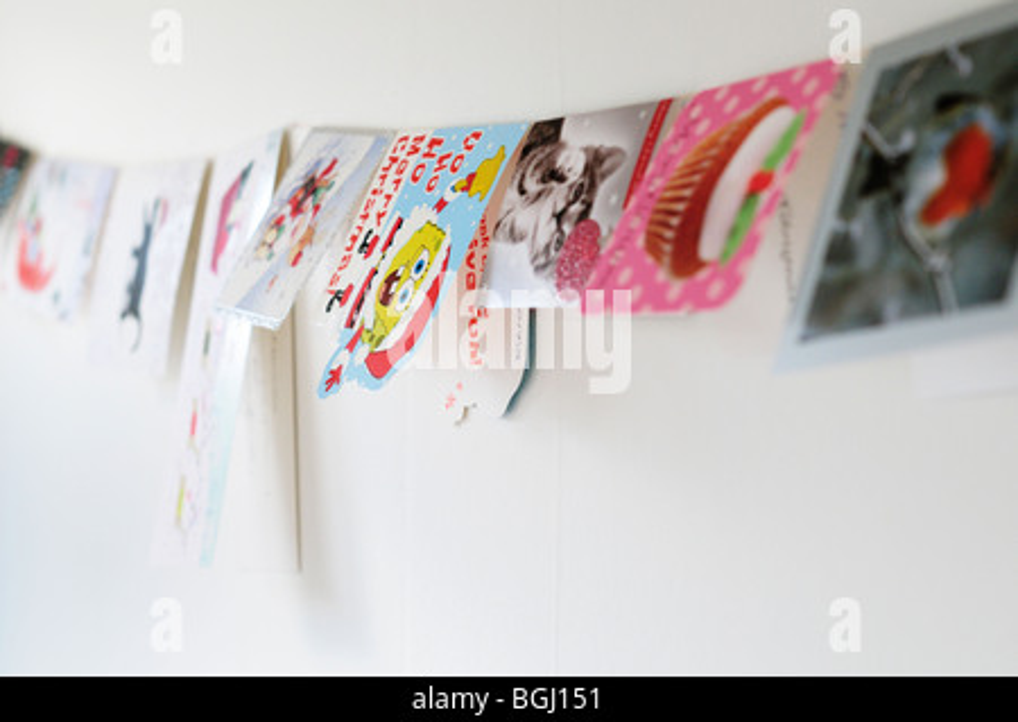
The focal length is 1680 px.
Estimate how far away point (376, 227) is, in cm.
88.7
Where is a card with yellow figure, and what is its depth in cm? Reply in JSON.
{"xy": [408, 247], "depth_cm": 85.7}
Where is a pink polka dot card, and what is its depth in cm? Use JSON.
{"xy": [711, 193], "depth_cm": 72.5}
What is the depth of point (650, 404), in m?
0.833
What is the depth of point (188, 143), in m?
1.088
